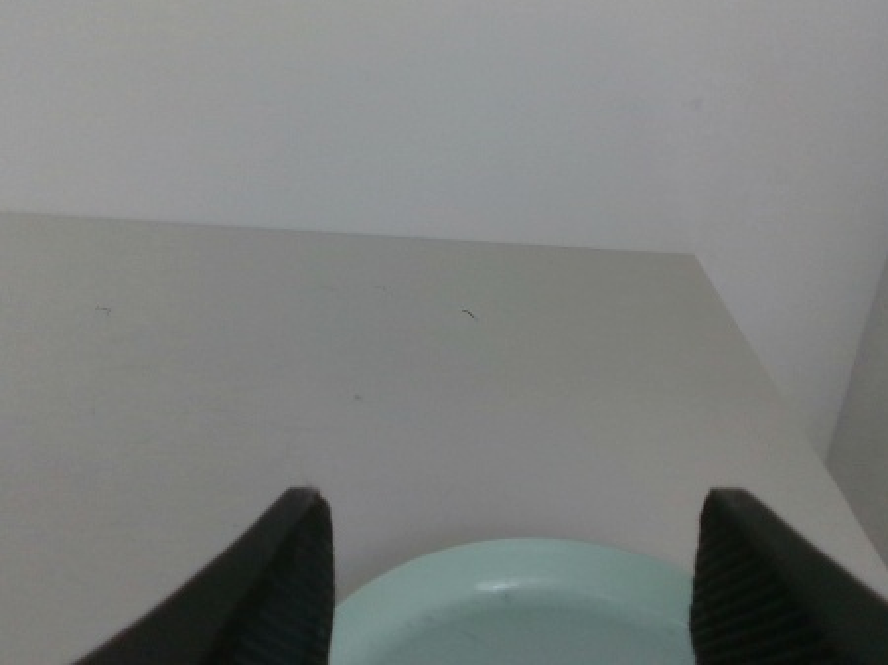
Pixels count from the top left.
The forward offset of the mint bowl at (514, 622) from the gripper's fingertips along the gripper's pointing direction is 0.16 m.
